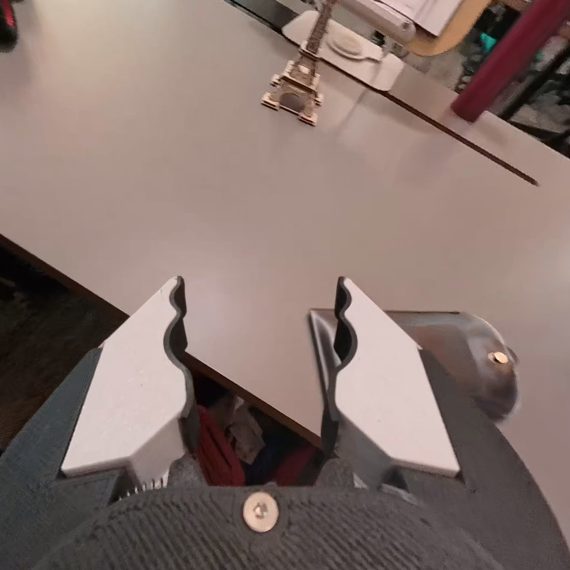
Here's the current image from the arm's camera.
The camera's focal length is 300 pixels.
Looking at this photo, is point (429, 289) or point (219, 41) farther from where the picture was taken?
Point (219, 41).
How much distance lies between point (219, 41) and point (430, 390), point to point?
61.2cm.
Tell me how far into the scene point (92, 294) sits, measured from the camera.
24.3cm.
